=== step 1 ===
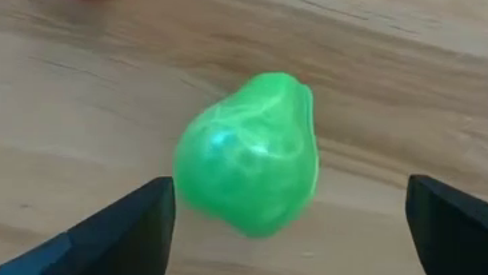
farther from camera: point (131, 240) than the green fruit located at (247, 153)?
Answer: no
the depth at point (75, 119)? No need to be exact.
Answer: about 0.17 m
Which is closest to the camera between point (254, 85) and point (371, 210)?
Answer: point (254, 85)
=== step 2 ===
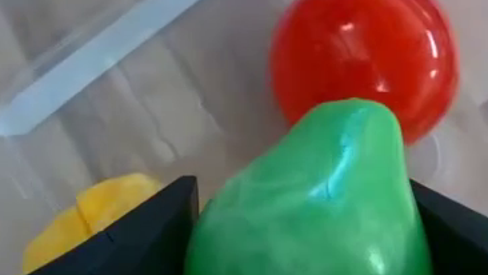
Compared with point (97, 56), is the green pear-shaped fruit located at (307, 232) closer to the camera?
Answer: yes
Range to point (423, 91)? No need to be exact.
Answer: about 0.12 m
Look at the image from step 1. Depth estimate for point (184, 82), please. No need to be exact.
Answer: about 0.17 m
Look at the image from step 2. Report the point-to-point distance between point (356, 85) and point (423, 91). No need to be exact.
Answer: about 0.02 m
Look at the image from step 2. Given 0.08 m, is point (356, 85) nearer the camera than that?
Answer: no
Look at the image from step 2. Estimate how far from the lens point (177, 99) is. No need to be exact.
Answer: about 0.14 m
